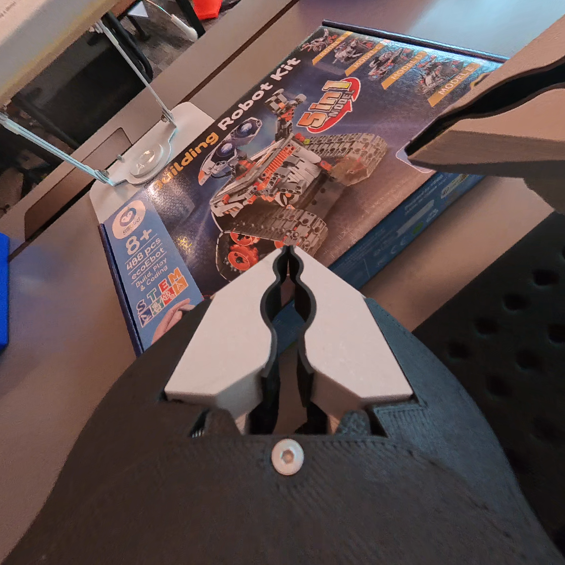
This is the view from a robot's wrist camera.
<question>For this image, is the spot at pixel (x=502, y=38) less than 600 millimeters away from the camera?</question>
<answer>yes</answer>
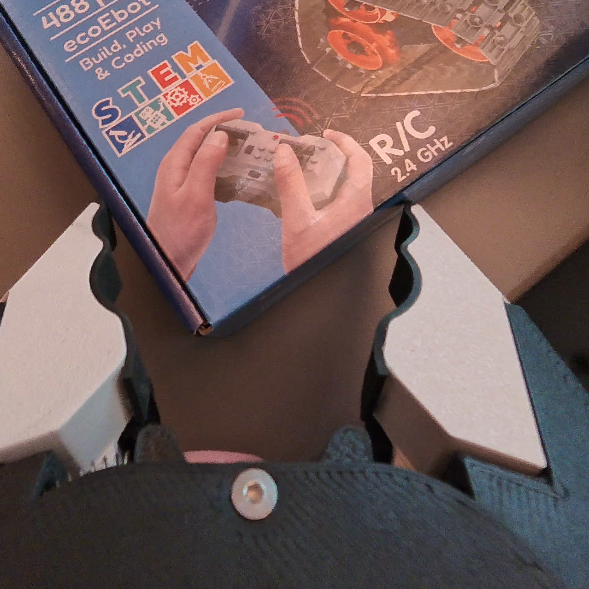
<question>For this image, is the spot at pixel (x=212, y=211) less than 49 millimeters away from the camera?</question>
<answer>no</answer>
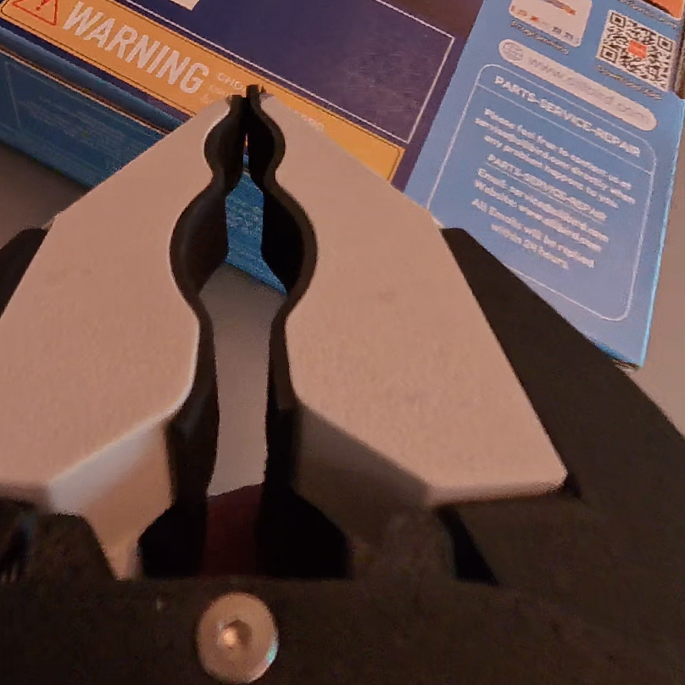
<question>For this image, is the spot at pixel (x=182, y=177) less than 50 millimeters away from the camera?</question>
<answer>no</answer>
